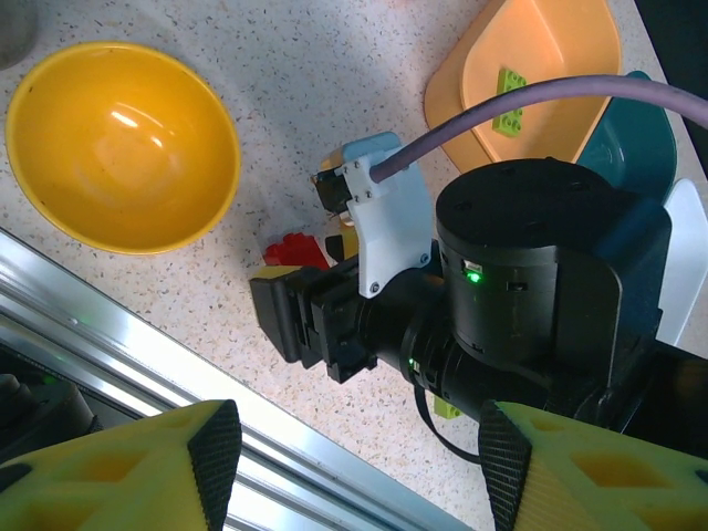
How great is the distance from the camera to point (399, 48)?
1.268 feet

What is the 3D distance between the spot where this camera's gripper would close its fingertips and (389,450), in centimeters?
34.1

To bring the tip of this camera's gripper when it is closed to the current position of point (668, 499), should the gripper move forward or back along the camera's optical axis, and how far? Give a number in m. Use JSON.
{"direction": "back", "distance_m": 0.037}

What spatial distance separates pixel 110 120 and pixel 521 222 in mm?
244

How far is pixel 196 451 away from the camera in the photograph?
2.84 inches

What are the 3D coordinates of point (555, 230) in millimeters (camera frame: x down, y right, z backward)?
(-10, 60, -128)

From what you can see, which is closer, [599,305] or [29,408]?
[599,305]

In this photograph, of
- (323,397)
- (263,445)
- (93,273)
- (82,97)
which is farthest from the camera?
(323,397)

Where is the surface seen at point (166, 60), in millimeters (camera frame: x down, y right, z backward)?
(-112, -102, -233)

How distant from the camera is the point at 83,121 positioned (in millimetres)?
246

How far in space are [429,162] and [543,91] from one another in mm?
263

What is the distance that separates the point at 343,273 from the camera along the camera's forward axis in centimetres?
23.6

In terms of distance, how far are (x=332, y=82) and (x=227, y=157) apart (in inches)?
5.55

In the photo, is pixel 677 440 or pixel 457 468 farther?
pixel 457 468

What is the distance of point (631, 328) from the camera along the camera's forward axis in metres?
0.14

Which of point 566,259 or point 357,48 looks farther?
point 357,48

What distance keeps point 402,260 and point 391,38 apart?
248 millimetres

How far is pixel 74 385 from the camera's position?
17.1 cm

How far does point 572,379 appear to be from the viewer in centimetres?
14.4

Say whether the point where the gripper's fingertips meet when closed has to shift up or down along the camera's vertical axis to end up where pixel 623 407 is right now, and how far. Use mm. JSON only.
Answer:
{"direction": "down", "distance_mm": 18}

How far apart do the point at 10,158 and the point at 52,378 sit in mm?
127

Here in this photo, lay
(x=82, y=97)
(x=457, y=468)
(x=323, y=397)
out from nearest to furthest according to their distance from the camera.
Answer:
(x=82, y=97)
(x=323, y=397)
(x=457, y=468)

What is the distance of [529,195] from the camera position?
145 millimetres

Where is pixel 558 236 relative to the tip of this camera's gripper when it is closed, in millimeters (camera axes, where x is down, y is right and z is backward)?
(-43, 59, -33)

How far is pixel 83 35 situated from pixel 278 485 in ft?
1.13

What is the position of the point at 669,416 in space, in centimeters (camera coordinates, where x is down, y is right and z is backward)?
(5.4, 11.2, -15.0)

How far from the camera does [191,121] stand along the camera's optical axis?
261 millimetres
